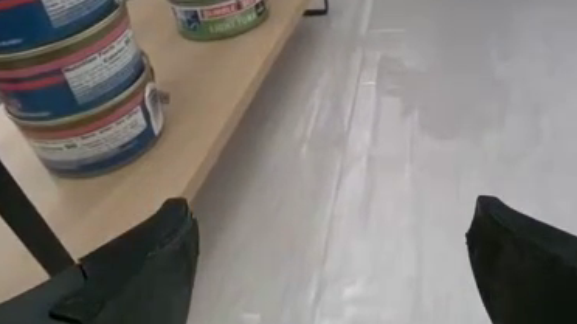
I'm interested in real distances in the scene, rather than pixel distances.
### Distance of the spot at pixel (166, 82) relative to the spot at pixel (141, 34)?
Somewhere around 3.8 inches.

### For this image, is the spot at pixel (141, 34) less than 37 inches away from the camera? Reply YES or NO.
YES

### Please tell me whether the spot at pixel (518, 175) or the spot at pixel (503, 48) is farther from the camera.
The spot at pixel (503, 48) is further.

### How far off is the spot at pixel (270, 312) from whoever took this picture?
Maybe 10.5 inches.

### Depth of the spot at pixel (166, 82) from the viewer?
I'd estimate 14.4 inches.

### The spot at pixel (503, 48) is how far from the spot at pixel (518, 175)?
Estimated: 5.8 inches.

